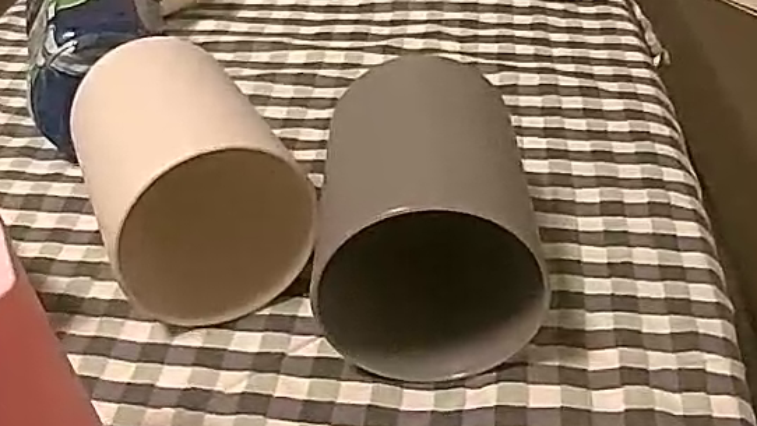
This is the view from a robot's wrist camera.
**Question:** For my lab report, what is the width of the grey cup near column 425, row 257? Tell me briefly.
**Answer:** Somewhere near 6.4 cm.

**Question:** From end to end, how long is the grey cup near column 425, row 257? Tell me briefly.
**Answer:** It's 11.1 cm long.

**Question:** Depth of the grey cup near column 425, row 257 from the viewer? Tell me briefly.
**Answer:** It's roughly 30.9 cm from the lens.

